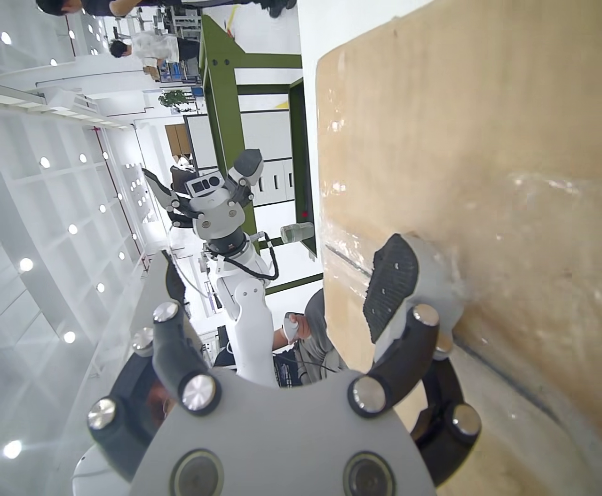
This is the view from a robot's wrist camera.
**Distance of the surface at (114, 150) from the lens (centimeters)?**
556.4 cm.

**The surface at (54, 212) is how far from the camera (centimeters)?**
411.0 cm.

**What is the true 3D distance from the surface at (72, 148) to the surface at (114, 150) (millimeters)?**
929 mm.

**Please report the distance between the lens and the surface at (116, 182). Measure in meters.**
5.807 m.

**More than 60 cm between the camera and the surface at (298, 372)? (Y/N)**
Y.

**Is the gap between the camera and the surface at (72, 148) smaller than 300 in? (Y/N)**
Y.

